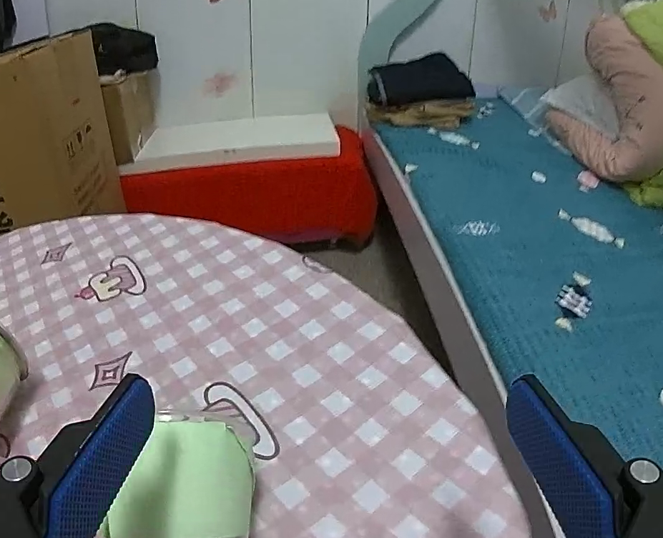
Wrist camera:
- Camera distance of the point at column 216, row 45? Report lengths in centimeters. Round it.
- That's 132 centimeters.
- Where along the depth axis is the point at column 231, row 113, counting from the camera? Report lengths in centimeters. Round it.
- 147 centimeters from the camera.
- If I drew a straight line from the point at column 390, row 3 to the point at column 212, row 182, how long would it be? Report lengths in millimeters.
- I'd say 843 millimeters.
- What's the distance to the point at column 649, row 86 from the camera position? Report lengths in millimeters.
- I'd estimate 869 millimeters.
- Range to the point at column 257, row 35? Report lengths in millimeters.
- Its depth is about 1317 millimeters.
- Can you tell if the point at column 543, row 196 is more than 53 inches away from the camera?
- No
